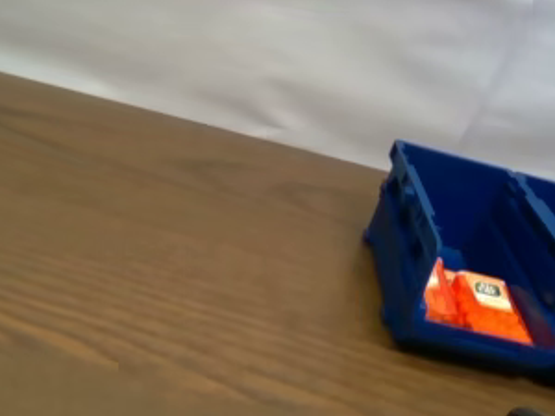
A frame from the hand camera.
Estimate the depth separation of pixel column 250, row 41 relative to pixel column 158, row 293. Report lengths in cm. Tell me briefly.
Just about 18.6 centimeters.
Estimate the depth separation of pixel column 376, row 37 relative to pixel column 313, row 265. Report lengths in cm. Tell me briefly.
Just about 10.5 centimeters.
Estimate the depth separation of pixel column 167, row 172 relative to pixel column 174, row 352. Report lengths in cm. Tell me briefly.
Just about 17.3 centimeters.
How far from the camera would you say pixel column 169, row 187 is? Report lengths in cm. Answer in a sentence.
It's about 48.5 centimeters away.
